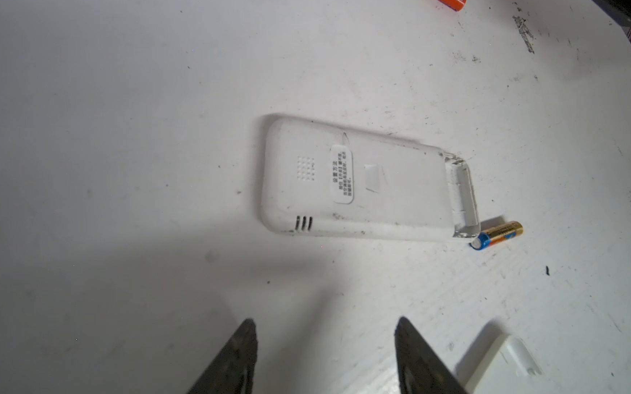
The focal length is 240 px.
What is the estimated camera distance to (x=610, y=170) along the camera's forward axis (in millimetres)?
234

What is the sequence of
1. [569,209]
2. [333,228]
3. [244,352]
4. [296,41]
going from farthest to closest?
1. [569,209]
2. [296,41]
3. [333,228]
4. [244,352]

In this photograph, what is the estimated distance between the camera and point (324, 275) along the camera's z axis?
12.3 centimetres

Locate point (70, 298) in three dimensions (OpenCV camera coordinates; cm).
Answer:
(-8.9, 3.4, 9.3)

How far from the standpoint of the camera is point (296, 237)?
12.3 centimetres

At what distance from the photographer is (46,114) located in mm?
103

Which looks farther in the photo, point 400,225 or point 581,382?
point 581,382

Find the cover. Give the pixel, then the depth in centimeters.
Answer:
(500, 372), 13.8 centimeters

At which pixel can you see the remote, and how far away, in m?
[353,181], 0.122 m

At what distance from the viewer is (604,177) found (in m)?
0.23

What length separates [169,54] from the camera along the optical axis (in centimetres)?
12.4

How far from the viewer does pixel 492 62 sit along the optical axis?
8.44 inches

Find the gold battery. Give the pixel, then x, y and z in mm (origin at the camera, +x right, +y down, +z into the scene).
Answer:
(498, 235), at (117, 23, 152)

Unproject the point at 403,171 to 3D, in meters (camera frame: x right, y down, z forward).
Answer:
(0.049, -0.013, 0.132)

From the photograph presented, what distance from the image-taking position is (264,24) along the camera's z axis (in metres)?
0.15

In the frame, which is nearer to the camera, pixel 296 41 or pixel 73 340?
pixel 73 340

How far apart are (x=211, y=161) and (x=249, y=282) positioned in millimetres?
56

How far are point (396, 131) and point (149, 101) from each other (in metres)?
0.14

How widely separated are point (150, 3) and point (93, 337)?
14.6 centimetres

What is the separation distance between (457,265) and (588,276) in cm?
13.2
